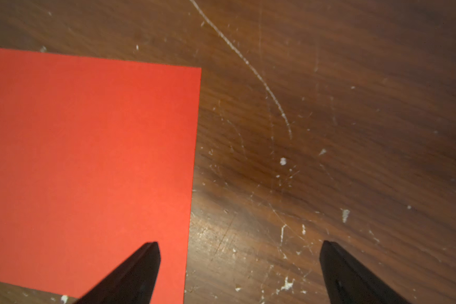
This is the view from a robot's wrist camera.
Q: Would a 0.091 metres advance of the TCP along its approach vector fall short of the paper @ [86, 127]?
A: No
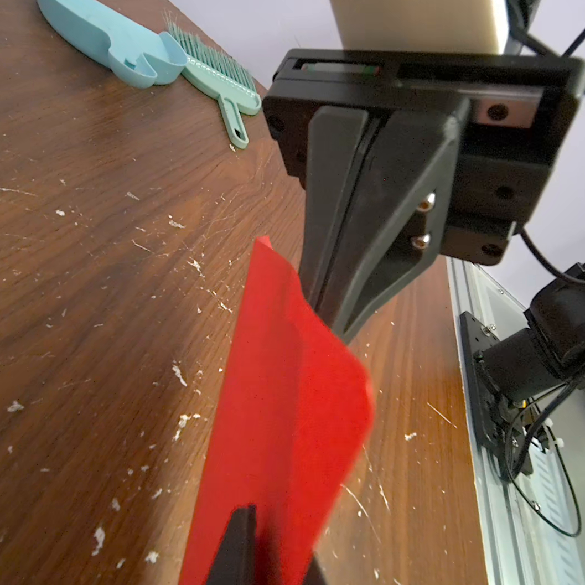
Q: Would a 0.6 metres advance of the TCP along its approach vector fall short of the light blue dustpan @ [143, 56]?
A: No
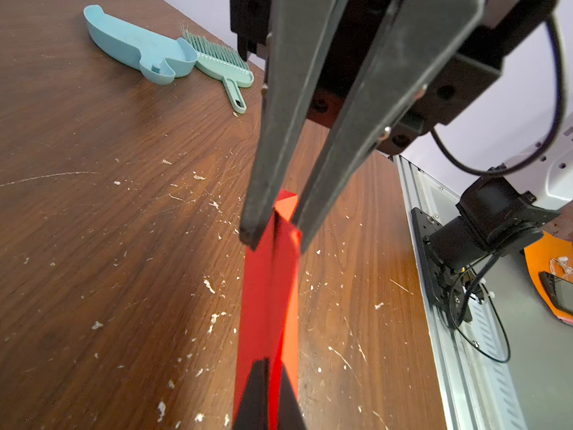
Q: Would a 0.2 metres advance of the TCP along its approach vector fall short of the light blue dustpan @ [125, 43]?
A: Yes
